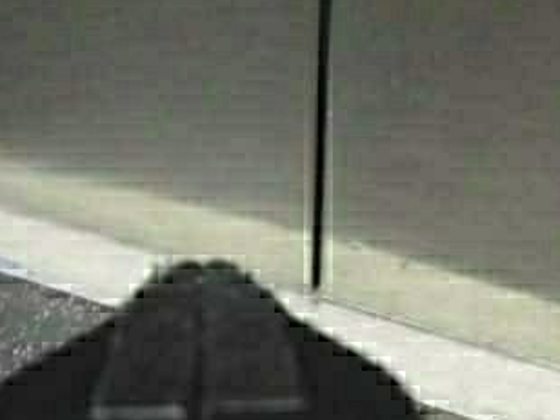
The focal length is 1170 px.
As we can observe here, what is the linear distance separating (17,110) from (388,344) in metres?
0.44

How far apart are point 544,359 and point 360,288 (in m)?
0.19

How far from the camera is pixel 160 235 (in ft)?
4.02

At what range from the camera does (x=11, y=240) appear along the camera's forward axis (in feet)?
4.28

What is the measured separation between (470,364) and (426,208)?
0.823 feet

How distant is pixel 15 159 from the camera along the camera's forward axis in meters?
1.22

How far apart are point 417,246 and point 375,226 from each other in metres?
0.04

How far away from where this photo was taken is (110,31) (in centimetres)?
96.7

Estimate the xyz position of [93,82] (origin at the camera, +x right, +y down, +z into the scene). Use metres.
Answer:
(-0.167, -0.115, 1.045)

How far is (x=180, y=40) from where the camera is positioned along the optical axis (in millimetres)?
938

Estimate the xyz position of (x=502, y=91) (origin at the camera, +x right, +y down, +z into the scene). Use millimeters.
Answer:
(157, -84, 827)

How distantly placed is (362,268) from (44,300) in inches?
14.54

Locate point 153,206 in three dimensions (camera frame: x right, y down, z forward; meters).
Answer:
(-0.128, -0.004, 1.180)

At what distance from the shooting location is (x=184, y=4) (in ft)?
2.93

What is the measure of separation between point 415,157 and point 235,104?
0.16m

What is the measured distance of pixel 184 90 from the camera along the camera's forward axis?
997 mm

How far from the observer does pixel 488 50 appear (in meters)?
0.80

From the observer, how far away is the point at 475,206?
968 millimetres
